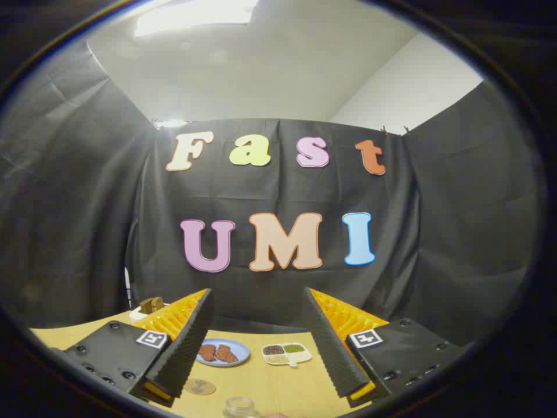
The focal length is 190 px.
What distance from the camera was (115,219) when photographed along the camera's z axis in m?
0.752

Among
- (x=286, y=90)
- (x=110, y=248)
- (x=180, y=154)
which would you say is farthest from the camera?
(x=286, y=90)

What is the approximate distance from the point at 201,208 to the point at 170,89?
5.628 ft

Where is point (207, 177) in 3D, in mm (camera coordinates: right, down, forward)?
(-386, -199, 979)

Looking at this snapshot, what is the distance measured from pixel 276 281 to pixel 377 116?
1.744 metres

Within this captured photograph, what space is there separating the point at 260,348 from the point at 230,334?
186 mm

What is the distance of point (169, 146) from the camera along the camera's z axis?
1.068 metres

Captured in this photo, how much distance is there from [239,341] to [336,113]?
273.6 cm

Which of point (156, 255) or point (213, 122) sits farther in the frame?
point (213, 122)

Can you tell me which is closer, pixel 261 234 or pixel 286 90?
pixel 261 234

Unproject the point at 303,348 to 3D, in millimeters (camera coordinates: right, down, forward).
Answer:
(106, 575, 501)

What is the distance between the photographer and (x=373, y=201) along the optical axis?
0.922 metres

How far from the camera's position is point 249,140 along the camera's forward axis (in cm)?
104.2

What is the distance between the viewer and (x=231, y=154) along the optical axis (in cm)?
101.8

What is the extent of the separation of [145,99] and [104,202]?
5.382 ft

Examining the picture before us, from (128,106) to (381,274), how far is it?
190.3 cm

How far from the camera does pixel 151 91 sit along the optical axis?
130.1 centimetres

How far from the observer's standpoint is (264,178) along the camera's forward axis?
96.9 centimetres

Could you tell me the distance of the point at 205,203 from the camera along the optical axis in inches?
36.91

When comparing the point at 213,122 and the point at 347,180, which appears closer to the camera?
the point at 347,180

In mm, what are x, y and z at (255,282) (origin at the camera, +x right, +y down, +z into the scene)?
(-103, 396, 828)

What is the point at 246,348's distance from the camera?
18.77 inches

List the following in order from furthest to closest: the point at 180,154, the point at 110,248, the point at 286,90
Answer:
the point at 286,90, the point at 180,154, the point at 110,248
